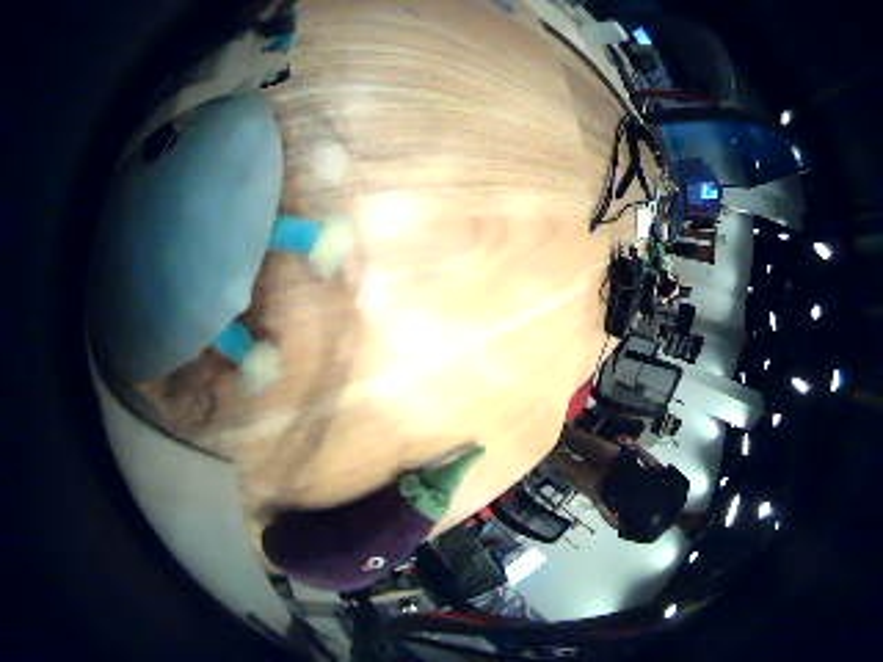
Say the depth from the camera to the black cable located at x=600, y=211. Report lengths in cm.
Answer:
~28.4 cm
